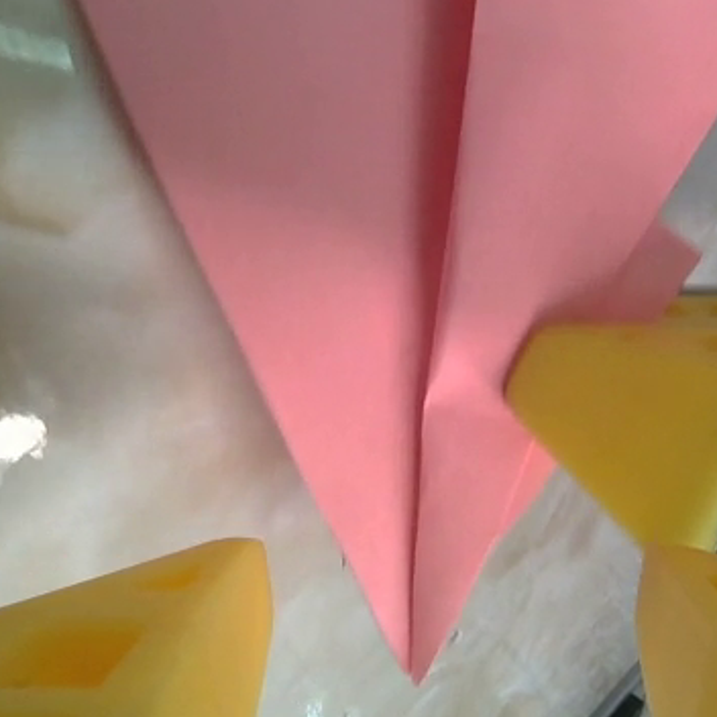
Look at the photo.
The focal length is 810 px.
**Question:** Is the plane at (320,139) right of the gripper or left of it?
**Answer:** left

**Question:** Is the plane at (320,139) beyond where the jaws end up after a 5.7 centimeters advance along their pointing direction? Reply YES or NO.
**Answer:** NO

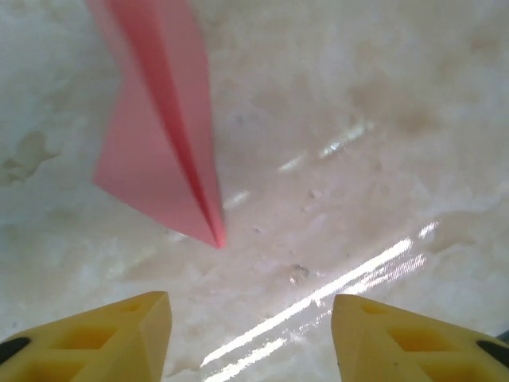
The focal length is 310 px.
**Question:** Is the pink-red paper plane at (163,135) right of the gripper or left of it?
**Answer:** left

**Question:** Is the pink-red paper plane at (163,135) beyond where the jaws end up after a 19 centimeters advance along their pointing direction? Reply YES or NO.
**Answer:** NO

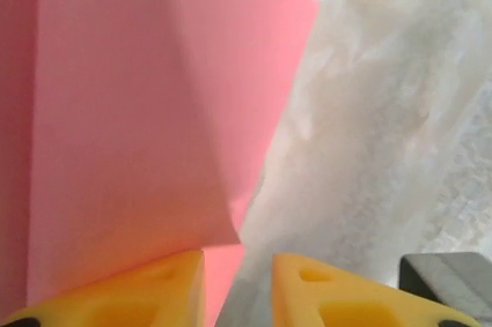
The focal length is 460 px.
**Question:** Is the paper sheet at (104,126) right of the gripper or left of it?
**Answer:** left

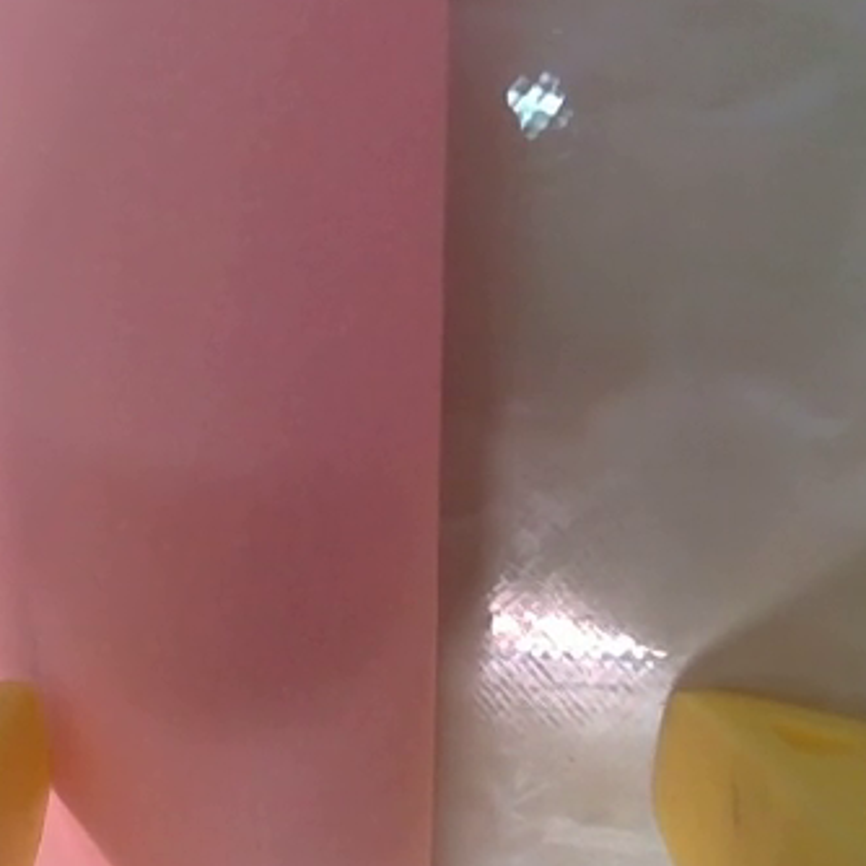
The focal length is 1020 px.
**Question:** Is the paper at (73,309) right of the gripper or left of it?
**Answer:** left

